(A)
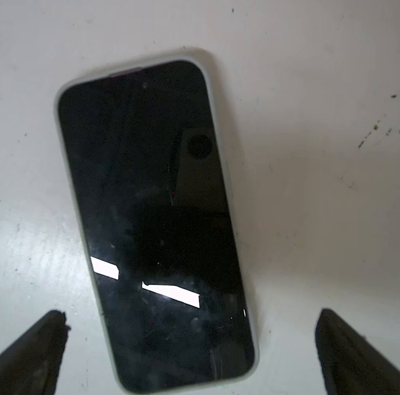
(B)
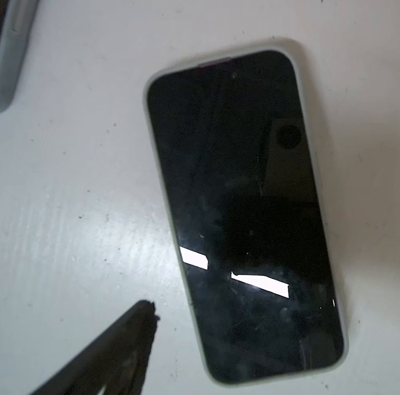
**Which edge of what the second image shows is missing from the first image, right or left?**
Left

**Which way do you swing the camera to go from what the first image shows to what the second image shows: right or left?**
Left

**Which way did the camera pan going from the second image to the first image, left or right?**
Right

